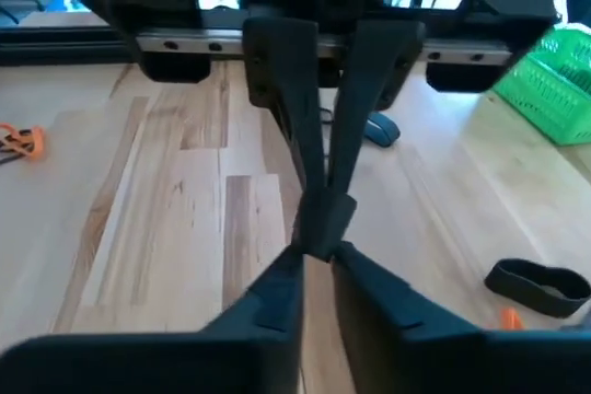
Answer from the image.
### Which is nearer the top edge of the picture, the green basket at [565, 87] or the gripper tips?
The green basket at [565, 87].

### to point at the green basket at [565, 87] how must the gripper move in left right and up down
9.2 inches right and 1.5 inches up.

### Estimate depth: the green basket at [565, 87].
Around 12.4 inches.

